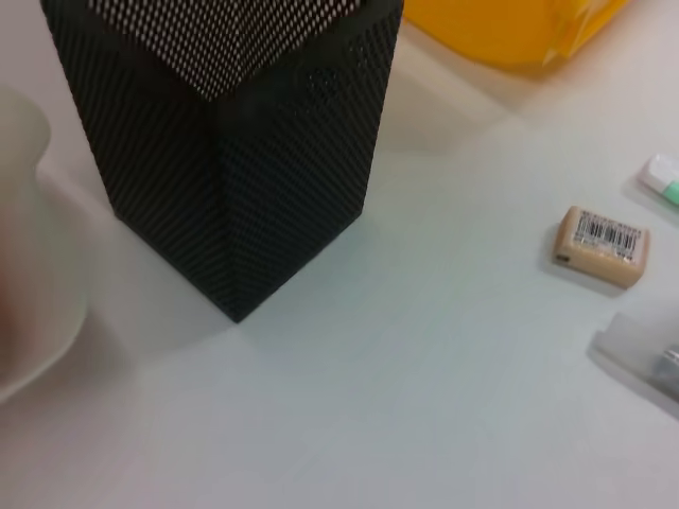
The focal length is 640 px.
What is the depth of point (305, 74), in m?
0.164
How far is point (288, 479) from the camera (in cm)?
21.1
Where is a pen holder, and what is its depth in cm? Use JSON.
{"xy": [229, 113], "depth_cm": 15.0}
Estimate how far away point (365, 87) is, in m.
0.195
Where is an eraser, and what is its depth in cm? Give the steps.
Position in the image: (605, 248)
Edge pixels: (593, 275), (611, 219)
Size in pixels = √((611 - 593)² + (275 - 219)²) = 59 px
Real size ≈ 2.4 cm
Depth = focal length · real size / size in pixels = 640 · 2.4 / 59 = 26.0 cm
